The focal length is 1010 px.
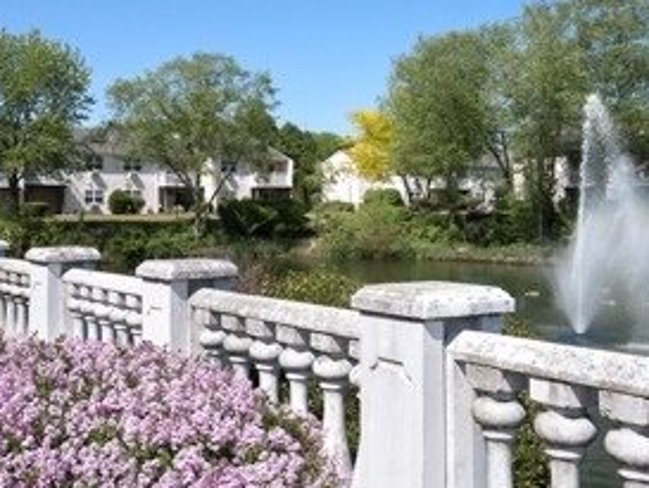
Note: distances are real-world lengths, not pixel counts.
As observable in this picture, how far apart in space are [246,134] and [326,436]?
194ft

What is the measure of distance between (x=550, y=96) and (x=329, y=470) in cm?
4524

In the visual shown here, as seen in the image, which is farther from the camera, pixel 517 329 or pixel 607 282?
pixel 607 282

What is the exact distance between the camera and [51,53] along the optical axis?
55997 mm

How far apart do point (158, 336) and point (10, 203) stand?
57060mm

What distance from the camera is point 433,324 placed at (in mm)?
3519

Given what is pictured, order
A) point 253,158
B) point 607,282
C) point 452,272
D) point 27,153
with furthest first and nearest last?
point 253,158 > point 27,153 > point 452,272 > point 607,282

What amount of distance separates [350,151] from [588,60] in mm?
27963

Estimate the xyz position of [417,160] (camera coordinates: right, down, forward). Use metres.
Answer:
(5.00, -4.51, 54.36)

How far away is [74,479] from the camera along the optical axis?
10.3 ft

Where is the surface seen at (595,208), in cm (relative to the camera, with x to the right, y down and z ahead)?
(1334, -177, 4975)

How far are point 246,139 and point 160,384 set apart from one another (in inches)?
2340

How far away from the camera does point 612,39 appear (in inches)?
1881

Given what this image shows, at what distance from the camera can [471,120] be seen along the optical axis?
5362cm

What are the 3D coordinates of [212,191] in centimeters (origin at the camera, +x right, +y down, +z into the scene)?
(-778, -365, 6981)

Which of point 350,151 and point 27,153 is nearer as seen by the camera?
point 27,153

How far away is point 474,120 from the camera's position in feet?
176

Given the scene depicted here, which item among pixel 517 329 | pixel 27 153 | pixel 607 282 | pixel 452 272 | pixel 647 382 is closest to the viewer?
pixel 647 382

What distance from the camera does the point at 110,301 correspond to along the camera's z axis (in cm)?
676

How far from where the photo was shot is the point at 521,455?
258 inches

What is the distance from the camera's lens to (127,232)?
4923cm

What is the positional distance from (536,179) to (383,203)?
1026 centimetres

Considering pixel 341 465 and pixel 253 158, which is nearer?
pixel 341 465
